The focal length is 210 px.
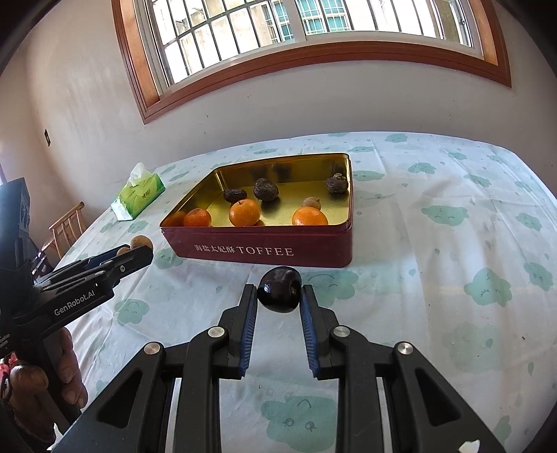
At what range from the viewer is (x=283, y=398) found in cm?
12.3

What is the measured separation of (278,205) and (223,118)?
599mm

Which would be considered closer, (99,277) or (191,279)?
(99,277)

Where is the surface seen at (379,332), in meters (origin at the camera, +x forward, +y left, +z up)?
(0.143, -0.080, -0.075)

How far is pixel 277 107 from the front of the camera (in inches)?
24.83

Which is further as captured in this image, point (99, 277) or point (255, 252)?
point (255, 252)

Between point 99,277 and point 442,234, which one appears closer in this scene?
point 99,277

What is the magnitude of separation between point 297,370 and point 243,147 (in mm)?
612

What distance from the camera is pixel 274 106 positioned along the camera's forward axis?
0.63 metres

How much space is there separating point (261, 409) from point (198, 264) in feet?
0.61

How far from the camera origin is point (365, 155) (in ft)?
1.29

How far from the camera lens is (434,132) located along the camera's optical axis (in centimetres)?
50.4

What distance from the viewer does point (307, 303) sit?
0.10 meters

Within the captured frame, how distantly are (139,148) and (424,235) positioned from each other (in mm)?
1242

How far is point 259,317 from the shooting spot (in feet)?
0.59

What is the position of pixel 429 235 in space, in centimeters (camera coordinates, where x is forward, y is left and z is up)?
(20.0, -17.3, 0.2)

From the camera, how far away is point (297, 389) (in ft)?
0.41

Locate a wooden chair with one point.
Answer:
(65,227)
